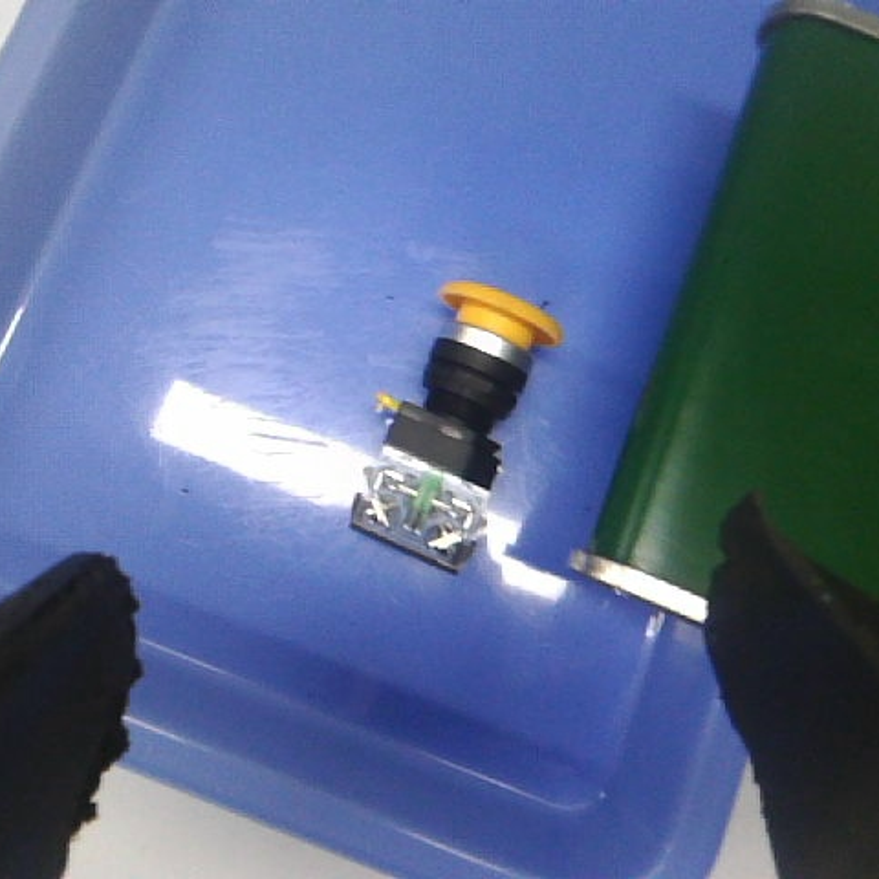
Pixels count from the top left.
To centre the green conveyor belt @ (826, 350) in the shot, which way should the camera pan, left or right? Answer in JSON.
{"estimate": "right"}
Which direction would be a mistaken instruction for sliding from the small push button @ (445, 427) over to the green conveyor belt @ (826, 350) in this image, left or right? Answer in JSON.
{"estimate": "left"}
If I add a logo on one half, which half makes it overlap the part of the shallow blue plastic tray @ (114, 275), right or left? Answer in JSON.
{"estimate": "left"}
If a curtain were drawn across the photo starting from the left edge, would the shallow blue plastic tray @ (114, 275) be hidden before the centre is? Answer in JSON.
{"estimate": "yes"}
